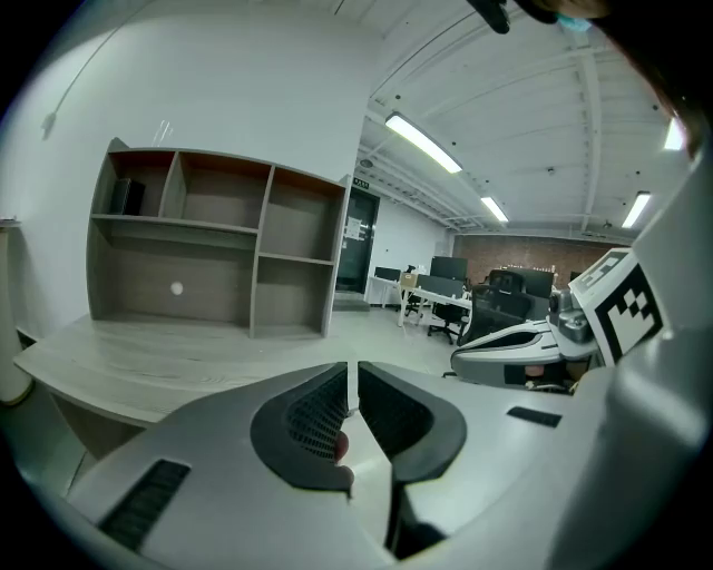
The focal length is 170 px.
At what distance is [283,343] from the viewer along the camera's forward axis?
19.33 inches

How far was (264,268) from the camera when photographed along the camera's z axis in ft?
1.86

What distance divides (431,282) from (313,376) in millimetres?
2610

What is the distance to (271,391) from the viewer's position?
76mm

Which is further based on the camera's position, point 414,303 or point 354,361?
point 414,303

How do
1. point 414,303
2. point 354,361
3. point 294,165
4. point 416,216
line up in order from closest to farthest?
1. point 354,361
2. point 294,165
3. point 414,303
4. point 416,216

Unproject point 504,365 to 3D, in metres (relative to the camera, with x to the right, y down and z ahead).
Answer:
(0.127, 0.071, 0.107)

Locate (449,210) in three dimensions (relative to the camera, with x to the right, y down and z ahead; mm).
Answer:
(2506, -1910, 3928)

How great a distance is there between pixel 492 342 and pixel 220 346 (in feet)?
1.93

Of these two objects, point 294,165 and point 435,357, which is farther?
point 435,357

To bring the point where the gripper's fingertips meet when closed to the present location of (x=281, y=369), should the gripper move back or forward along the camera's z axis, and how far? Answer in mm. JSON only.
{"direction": "forward", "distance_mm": 258}

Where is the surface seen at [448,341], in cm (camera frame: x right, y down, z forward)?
(151.9, 95.3, 245.5)

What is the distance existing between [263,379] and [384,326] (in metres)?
2.62

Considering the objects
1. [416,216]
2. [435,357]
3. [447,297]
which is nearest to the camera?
[435,357]

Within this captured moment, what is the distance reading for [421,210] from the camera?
13.162ft

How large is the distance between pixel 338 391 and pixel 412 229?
185.03 inches

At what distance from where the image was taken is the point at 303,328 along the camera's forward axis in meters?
0.63

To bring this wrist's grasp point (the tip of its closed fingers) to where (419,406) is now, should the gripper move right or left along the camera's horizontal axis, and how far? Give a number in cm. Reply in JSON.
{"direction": "right", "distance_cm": 1.7}

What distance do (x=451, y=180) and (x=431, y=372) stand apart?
3227 mm

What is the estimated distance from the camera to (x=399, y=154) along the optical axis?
222.9cm

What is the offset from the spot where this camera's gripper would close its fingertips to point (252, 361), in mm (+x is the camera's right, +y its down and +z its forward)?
(-268, 146, 257)

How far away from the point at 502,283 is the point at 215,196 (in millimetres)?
1728

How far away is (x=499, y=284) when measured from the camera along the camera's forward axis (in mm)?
1072

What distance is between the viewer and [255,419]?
5.4 centimetres

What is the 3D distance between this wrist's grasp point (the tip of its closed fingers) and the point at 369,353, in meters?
1.89

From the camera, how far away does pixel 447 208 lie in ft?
12.59
